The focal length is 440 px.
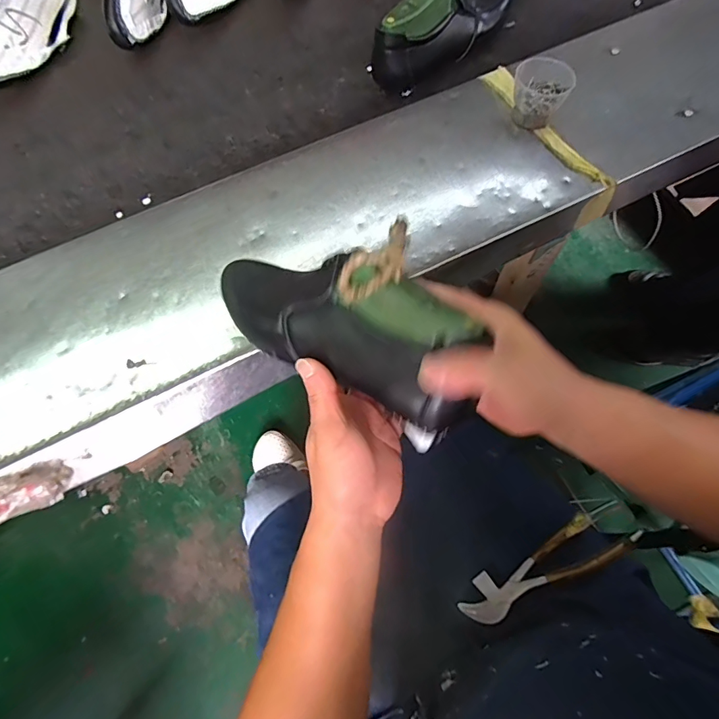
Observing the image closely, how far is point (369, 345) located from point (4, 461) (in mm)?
358

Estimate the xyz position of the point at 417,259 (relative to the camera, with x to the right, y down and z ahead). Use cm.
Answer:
(6.0, -10.4, 46.3)

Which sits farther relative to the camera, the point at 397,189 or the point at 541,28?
the point at 541,28

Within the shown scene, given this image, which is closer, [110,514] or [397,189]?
[397,189]

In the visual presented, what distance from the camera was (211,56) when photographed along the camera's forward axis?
66.7 centimetres

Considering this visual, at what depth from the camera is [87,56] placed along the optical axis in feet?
2.256

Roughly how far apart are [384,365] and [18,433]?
0.358m

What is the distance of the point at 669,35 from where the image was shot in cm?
56.6

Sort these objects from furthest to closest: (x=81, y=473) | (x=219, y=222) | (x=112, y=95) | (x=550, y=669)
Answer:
(x=112, y=95) > (x=219, y=222) > (x=81, y=473) > (x=550, y=669)

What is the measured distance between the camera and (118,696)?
90.9 centimetres

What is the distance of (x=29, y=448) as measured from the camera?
40.8 cm

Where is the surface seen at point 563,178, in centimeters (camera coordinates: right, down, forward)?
(22.6, -20.1, 48.9)

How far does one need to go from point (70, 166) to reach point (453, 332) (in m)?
0.588

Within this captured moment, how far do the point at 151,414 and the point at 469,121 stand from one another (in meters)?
0.484

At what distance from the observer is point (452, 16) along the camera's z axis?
1.891 ft

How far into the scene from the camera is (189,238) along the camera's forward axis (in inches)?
18.78

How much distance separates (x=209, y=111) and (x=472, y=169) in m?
0.377

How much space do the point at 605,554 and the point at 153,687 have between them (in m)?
0.943

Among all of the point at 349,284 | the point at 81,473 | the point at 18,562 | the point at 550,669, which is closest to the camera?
the point at 349,284

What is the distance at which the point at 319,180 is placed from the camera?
503 mm

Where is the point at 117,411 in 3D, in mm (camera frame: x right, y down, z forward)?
(-226, 49, 412)

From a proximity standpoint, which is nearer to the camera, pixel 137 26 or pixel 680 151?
pixel 680 151

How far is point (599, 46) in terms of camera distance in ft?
1.849
